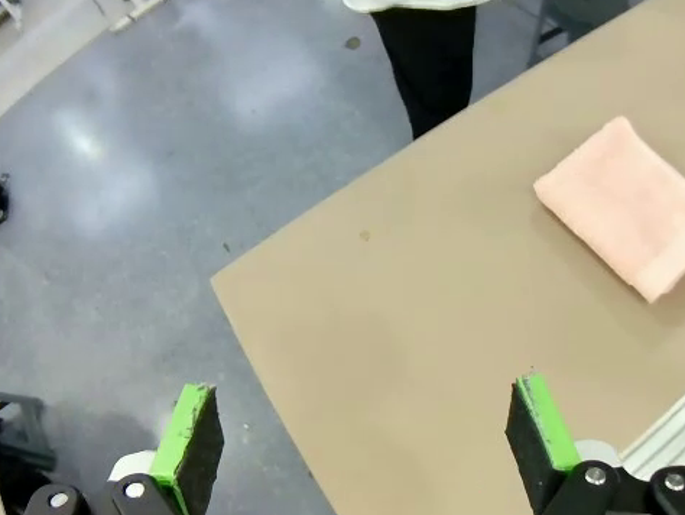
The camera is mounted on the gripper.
Question: Say whether the spot at pixel (x=94, y=168) is located less than 2 m from the camera that shot this.
Answer: No

Question: Find the distance between the spot at pixel (x=42, y=130) and the camera.
Answer: 2.64 m

Question: What distance separates the spot at pixel (x=190, y=177) from the camera?
Answer: 2.16 m

Question: depth of the spot at pixel (x=239, y=110)
Answer: 2.25 m

Question: Tell me: the spot at pixel (x=625, y=288) or the spot at pixel (x=136, y=171), which is nearer the camera?
Answer: The spot at pixel (x=625, y=288)

Question: Estimate the distance that separates the spot at pixel (x=190, y=177) and the spot at pixel (x=625, y=288).
Answer: 1.85 m

Question: How far back from the lens is the spot at pixel (x=208, y=91)?
Answer: 2.36 m

